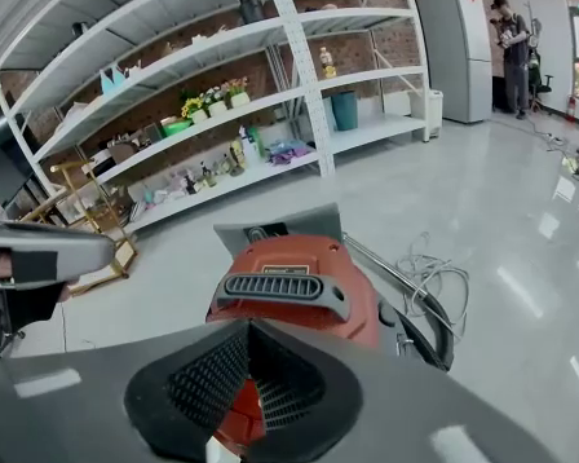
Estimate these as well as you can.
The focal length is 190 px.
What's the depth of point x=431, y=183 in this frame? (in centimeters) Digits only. 98
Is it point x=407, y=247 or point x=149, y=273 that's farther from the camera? point x=149, y=273
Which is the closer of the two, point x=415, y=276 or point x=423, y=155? point x=415, y=276
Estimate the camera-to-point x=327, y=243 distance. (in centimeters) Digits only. 25
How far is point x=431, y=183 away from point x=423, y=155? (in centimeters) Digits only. 38
